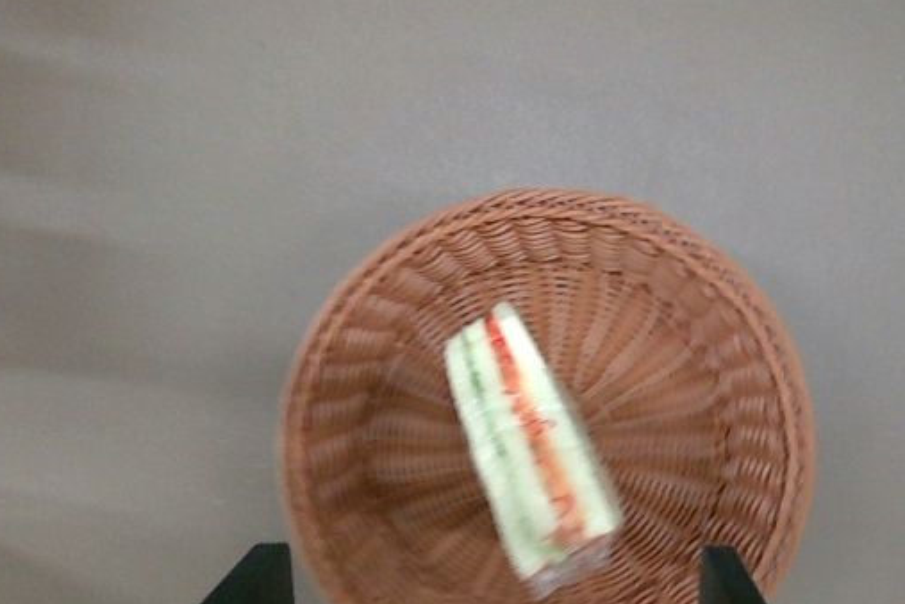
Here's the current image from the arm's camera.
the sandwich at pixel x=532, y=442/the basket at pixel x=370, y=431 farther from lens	basket
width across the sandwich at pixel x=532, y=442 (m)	0.05
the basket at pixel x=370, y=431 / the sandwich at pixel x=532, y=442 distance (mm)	132
